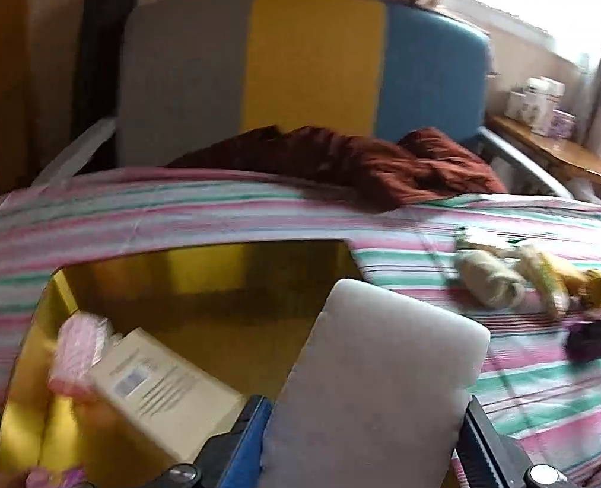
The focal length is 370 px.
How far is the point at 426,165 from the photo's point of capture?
1.863 ft

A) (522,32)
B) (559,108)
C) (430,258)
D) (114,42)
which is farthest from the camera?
(559,108)

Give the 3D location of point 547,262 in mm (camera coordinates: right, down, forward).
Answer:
(281, 11, 350)

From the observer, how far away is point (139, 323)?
0.300 metres

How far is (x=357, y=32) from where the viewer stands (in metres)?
0.925

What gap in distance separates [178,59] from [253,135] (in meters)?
0.460

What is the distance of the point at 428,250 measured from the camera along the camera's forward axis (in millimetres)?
422

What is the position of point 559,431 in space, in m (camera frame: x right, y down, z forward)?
(0.212, 0.150, 0.214)

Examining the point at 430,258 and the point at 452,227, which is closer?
the point at 430,258

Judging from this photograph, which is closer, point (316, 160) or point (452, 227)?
point (452, 227)

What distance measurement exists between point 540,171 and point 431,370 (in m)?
1.004

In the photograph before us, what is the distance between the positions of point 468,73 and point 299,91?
54.4 cm

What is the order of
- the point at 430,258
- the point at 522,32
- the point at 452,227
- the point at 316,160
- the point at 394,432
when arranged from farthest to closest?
the point at 522,32, the point at 316,160, the point at 452,227, the point at 430,258, the point at 394,432

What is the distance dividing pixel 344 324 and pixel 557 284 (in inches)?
13.98

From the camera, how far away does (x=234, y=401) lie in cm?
18.8

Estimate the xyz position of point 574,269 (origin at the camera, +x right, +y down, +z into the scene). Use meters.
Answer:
(0.351, 0.019, 0.376)

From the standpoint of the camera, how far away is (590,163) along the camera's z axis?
1.039 metres

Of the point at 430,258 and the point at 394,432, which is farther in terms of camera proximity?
the point at 430,258

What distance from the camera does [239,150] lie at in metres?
0.678

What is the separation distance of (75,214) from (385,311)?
506mm

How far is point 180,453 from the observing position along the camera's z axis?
156 mm

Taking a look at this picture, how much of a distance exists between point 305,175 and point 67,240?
0.348 m

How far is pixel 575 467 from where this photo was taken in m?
0.183
